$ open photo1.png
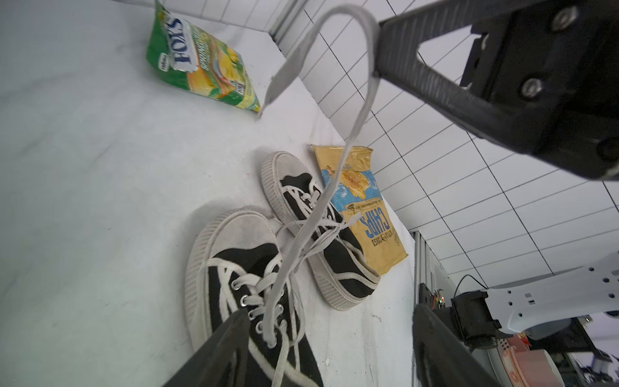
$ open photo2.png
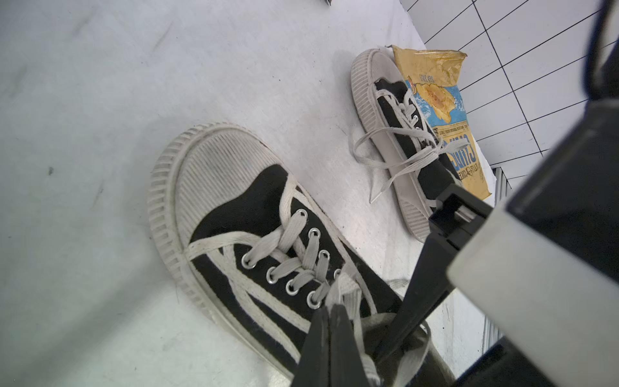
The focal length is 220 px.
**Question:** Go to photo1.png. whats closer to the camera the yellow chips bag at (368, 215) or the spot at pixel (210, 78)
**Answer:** The spot at pixel (210, 78) is the nearer one.

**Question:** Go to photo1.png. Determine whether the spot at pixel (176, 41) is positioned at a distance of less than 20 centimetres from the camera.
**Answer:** No.

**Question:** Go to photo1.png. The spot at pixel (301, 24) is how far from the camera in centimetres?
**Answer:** 57.0 centimetres or so.

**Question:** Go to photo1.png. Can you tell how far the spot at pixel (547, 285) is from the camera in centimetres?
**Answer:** 33.7 centimetres, roughly.

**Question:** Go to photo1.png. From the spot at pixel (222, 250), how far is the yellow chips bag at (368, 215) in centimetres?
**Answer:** About 33.3 centimetres apart.

